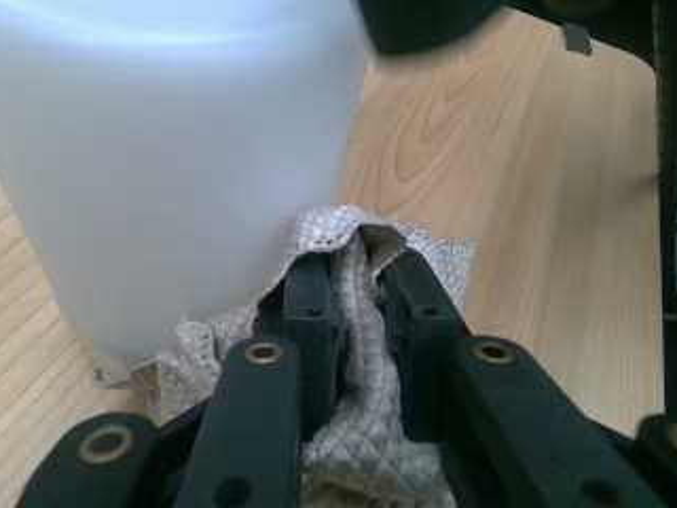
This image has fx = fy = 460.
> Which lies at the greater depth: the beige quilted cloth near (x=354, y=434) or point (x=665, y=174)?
point (x=665, y=174)
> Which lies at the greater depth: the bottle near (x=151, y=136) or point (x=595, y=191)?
point (x=595, y=191)
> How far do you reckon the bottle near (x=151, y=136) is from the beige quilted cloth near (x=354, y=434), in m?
0.058
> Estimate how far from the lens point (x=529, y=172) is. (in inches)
10.5
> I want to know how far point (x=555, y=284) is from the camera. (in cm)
21.9
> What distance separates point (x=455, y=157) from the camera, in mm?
261
